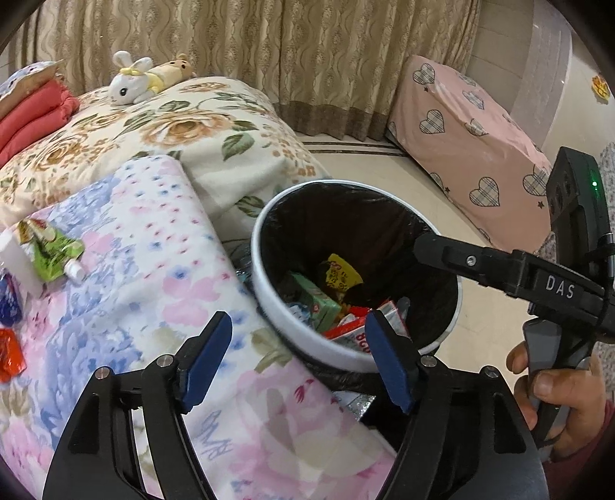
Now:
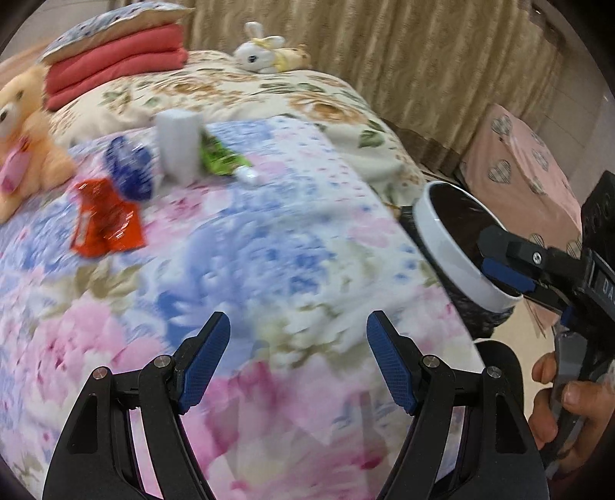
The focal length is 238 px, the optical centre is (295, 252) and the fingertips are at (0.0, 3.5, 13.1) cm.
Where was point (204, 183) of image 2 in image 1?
[50, 289]
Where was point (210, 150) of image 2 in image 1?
[45, 253]
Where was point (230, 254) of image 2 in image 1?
[67, 370]
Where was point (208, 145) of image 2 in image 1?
[42, 249]
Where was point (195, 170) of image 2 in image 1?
[37, 281]
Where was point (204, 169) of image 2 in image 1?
[41, 279]
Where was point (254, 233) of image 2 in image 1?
[77, 344]
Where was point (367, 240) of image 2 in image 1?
[181, 320]
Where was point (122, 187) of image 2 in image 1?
[0, 318]
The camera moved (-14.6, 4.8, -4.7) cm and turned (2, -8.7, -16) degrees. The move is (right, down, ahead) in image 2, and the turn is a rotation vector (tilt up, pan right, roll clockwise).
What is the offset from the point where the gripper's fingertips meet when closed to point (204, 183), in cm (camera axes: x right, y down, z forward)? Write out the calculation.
In image 1: (50, 289)
Lens distortion: too large to triangulate
Estimated depth ≈ 23.4 cm
Right of the camera ≈ -9.8 cm
Down from the camera ≈ -7.4 cm
Offset = (right, down, depth) - fingertips = (-9.8, -7.4, 23.4) - (0.0, 3.5, 13.1) = (-9.8, -10.9, 10.3) cm
Between the fingers? no
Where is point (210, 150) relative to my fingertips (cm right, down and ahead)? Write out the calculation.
In image 1: (45, 253)
Lens distortion: too large to triangulate
Estimated depth ≈ 23.2 cm
Right of the camera ≈ -9.4 cm
Down from the camera ≈ -11.2 cm
Offset = (right, down, depth) - fingertips = (-9.4, -11.2, 23.2) - (0.0, 3.5, 13.1) = (-9.4, -14.7, 10.1) cm
Between the fingers? no
